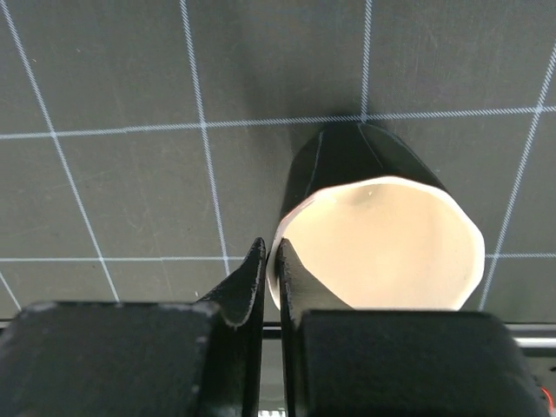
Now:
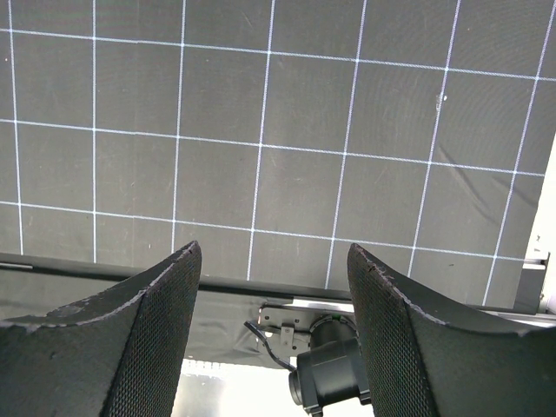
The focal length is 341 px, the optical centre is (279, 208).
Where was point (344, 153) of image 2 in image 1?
[537, 108]
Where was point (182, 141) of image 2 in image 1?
[212, 131]
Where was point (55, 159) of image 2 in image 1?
[12, 191]
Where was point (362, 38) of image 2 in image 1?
out of view
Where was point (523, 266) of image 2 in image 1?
out of view
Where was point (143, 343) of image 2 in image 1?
on the gripper
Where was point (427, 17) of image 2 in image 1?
out of view
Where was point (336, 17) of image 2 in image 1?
out of view
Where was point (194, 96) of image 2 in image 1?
[218, 39]
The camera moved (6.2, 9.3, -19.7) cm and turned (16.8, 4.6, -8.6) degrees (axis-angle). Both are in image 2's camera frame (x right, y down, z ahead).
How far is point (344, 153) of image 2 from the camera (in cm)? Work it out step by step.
Match in image 1: (537, 108)
Lens distortion: small
Corrected for the turn = (537, 108) rotated by (-16.8, -4.6, 8.6) degrees = (495, 247)
Disparity in x = 495 - 344 = 151 px
Pixels from centre = 495 - 279 = 216 px
Depth = (focal length · move right - pixels from centre · move ahead) / disparity = (341 · 6.2 - 216 · (-19.7)) / 151 = (2114.2 - (-4255.2)) / 151 = 6369.4 / 151 = 42.2 cm
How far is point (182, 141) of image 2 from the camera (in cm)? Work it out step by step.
Match in image 1: (212, 131)
Lens distortion: small
Corrected for the turn = (212, 131) rotated by (-16.8, -4.6, 8.6) degrees = (190, 220)
Disparity in y = 220 - 141 = 79 px
Pixels from centre = 220 - 208 = 12 px
Depth = (focal length · move down - pixels from centre · move ahead) / disparity = (341 · 9.3 - 12 · (-19.7)) / 79 = (3171.3 - (-236.4)) / 79 = 3407.7 / 79 = 43.1 cm
